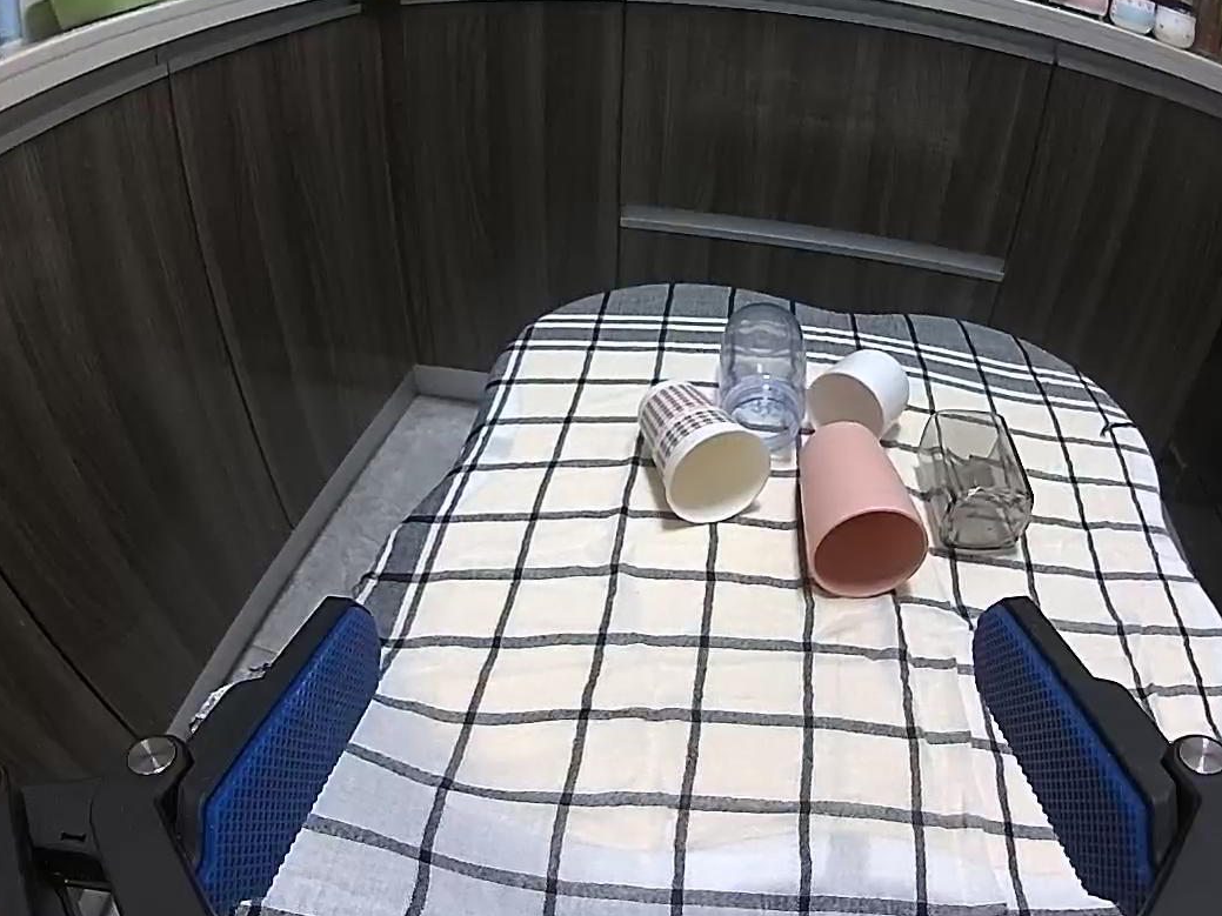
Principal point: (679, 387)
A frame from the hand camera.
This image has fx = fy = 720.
[request] Determine the 3D coordinates of the patterned white cup in the camera frame, defined as x right, y down, z forward, and express them in cm.
[reply] (1.7, 3.6, 46.7)
